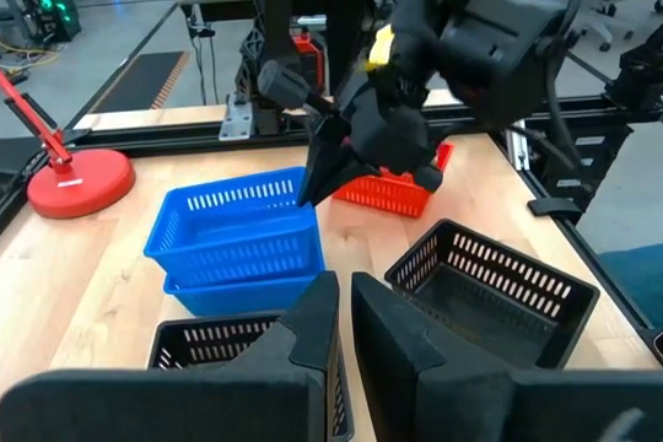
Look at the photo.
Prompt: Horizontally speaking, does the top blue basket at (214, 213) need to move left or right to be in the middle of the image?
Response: right

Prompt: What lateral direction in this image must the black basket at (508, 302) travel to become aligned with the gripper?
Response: left

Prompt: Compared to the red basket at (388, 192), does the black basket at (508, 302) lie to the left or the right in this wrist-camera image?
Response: right

